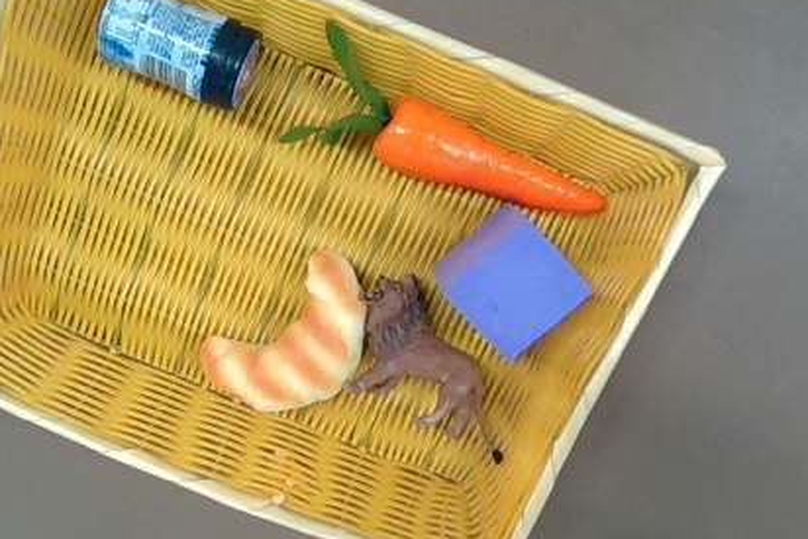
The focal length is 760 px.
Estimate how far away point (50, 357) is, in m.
0.48
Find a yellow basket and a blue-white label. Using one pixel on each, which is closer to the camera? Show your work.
Yellow basket: at (126, 220), depth ≈ 48.0 cm
Blue-white label: at (151, 34), depth ≈ 40.2 cm
Depths: 40.2 < 48.0
Answer: blue-white label
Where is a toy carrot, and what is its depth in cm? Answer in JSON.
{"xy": [422, 142], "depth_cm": 42.7}
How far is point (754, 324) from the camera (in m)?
0.49
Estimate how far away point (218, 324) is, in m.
0.50
